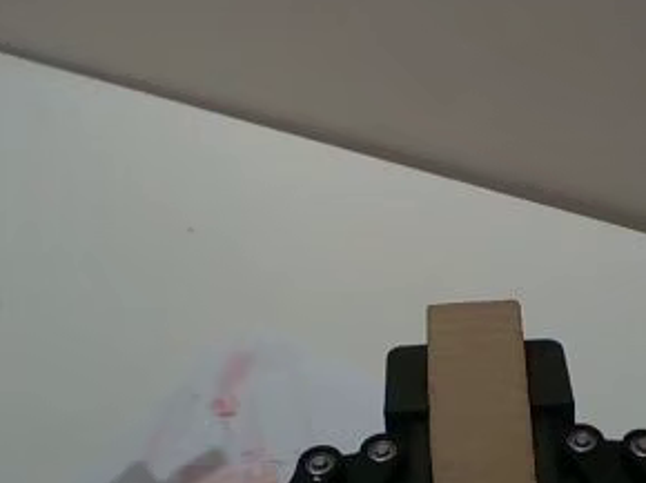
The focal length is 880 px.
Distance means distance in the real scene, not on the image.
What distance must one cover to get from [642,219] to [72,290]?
287mm

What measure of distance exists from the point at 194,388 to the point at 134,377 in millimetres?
31

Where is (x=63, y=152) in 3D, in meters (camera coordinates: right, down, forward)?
(-0.152, -0.054, 0.546)

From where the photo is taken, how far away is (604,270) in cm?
38.3

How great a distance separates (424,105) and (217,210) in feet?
0.403

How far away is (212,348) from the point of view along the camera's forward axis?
40.8cm

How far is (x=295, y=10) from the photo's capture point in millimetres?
477

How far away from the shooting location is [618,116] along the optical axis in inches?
15.70

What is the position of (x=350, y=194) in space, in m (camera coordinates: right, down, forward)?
(0.015, -0.025, 0.456)

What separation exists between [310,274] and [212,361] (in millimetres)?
59

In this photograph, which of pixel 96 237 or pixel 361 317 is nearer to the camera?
pixel 361 317

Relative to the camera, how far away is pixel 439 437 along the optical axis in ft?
0.477

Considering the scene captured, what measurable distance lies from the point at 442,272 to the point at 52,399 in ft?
0.592

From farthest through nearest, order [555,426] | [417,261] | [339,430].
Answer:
[417,261]
[339,430]
[555,426]

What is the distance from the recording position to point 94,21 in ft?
1.997

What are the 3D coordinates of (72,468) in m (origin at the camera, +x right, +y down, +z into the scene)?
(-0.100, 0.091, 0.388)

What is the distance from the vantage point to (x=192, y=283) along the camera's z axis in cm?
43.9

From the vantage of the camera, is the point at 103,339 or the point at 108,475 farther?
the point at 103,339

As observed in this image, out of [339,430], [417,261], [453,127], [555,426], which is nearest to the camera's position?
[555,426]

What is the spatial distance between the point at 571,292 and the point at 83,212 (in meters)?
0.269

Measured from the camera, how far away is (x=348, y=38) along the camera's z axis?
0.469 meters

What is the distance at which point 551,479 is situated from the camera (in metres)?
0.140
